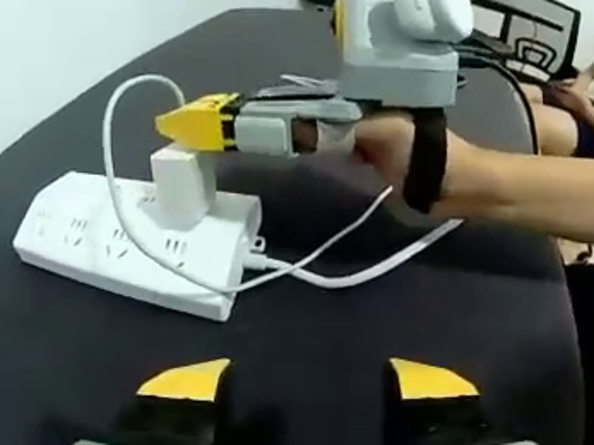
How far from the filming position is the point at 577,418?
0.165 metres

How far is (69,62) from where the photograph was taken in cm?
46.9

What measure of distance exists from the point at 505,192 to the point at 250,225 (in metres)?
0.186

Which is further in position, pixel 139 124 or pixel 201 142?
pixel 139 124

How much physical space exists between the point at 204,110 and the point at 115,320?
0.159 m

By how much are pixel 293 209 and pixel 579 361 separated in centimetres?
27.1

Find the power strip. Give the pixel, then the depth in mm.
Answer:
(100, 250), 237 mm

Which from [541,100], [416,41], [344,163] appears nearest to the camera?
[416,41]

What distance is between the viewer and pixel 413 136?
0.191 m

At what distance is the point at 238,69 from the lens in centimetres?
53.5

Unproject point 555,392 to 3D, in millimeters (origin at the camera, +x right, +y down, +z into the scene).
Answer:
(177, 121, 183)

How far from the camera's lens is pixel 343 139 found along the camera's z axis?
0.607 ft

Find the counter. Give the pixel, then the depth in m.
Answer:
(315,322), 0.236 m

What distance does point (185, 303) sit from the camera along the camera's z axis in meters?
0.225

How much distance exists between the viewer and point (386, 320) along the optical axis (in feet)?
0.773

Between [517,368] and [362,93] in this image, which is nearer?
[362,93]

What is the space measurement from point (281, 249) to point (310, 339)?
81 millimetres

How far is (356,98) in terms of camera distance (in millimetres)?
180

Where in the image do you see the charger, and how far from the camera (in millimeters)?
(182,183), 225 millimeters

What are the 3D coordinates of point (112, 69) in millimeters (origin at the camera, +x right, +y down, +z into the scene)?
(-348, -281, 569)
